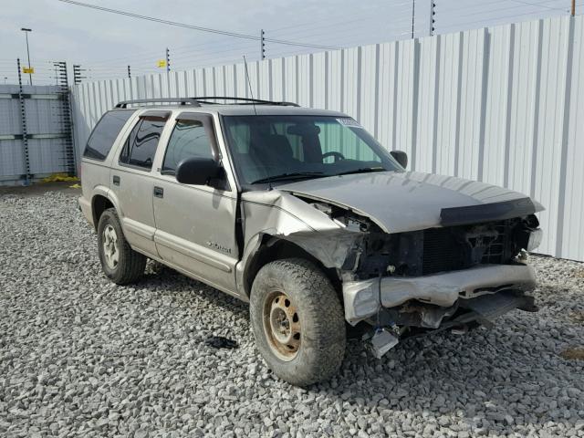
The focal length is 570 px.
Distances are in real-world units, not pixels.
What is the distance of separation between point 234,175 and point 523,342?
2.75 meters

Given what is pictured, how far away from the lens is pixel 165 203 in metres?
5.23

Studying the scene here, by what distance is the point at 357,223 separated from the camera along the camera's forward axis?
3582mm

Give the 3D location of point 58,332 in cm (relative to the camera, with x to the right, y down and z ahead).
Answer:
(-207, 101, 510)

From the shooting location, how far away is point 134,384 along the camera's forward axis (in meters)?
4.09

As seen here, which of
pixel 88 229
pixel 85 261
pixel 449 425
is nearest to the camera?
pixel 449 425

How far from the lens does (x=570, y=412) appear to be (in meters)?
3.65

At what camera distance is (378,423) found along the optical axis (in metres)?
3.52

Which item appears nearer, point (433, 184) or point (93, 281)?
point (433, 184)

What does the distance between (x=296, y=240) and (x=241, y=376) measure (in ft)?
3.68

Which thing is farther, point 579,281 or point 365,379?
point 579,281

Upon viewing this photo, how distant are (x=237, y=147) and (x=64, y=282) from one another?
10.9 feet

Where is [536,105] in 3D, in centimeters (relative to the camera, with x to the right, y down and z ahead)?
(309, -144, 726)

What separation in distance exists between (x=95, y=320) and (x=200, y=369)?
5.31 ft

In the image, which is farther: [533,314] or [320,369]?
[533,314]

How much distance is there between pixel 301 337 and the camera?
12.3 feet

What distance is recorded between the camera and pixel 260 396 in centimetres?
389

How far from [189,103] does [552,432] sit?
164 inches

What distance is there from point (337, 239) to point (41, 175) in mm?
15843

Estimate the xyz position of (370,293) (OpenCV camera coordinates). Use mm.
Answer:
(477, 449, 3467)

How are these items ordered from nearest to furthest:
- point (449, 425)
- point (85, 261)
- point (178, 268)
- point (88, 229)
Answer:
point (449, 425) < point (178, 268) < point (85, 261) < point (88, 229)

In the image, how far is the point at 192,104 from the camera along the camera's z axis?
5.59 m

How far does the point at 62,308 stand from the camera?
18.9ft
